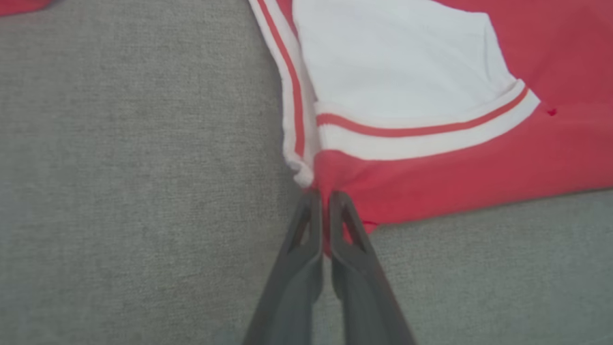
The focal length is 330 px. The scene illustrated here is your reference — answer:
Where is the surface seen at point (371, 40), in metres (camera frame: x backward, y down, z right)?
(-0.175, -0.069, 0.034)

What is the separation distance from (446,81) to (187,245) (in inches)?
5.97

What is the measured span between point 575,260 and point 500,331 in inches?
2.93

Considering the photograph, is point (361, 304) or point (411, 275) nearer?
point (361, 304)

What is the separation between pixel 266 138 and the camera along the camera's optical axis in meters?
0.159

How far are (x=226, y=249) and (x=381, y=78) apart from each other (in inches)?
4.28

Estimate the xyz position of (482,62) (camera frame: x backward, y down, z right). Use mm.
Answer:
(-190, -65, 104)

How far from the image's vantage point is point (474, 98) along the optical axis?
6.95 inches

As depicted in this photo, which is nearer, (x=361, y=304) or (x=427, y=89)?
(x=361, y=304)

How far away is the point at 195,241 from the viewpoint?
140 mm

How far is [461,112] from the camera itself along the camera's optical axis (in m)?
0.170

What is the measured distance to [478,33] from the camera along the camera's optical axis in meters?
0.198

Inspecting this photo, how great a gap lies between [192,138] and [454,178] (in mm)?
123

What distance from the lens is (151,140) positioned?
14.7 centimetres

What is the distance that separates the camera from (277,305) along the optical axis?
0.067 m

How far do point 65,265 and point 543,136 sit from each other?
23.0 cm

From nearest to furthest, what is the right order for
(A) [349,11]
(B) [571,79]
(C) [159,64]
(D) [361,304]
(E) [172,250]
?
(D) [361,304], (E) [172,250], (C) [159,64], (A) [349,11], (B) [571,79]

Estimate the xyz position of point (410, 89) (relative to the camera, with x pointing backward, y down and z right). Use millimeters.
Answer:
(-168, -42, 53)

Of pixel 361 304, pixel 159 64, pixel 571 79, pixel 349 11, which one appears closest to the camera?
pixel 361 304

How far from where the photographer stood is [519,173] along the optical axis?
16.7cm

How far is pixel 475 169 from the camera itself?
15.9 centimetres

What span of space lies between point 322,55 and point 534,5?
0.176 metres
